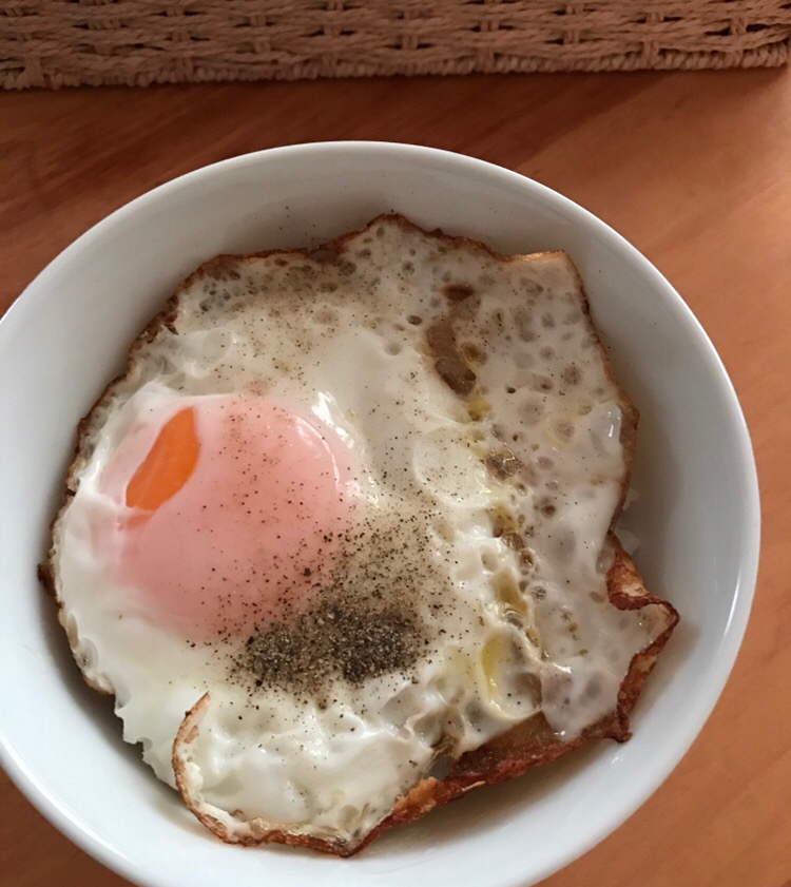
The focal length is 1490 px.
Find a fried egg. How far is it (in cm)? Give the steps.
Pixel: (350, 528)
Edge pixels: (166, 776), (551, 254)
Apparent size = √((551 − 166)² + (776 − 254)²) = 649 px
Real size ≈ 10.8 cm
Distance from the camera = focal length × real size / apparent size = 1490 × 10.8 / 649 = 24.8 cm
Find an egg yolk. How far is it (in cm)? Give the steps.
Pixel: (229, 513)
Edge pixels: (123, 582), (341, 441)
Apparent size = √((341 − 123)² + (582 − 441)²) = 260 px
Real size ≈ 4.3 cm
Distance from the camera = focal length × real size / apparent size = 1490 × 4.3 / 260 = 24.6 cm
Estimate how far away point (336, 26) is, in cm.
27.9
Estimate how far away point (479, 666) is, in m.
0.239
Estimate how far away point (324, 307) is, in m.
0.260
